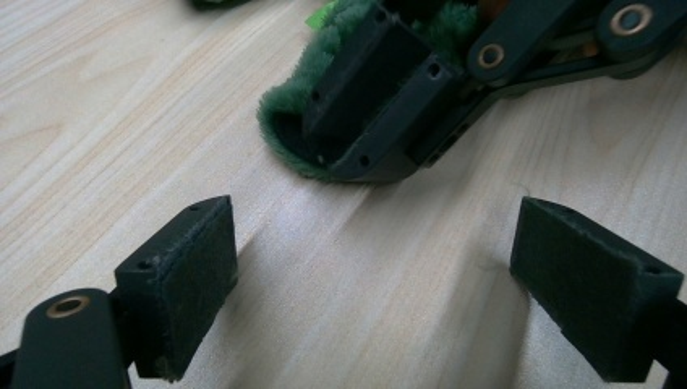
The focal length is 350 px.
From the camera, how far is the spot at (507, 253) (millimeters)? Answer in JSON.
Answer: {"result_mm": 106}
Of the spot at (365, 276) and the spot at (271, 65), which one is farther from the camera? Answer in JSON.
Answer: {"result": "spot at (271, 65)"}
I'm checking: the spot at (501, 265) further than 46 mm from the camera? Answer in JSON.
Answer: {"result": true}
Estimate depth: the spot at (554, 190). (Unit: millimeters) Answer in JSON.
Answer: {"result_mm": 115}
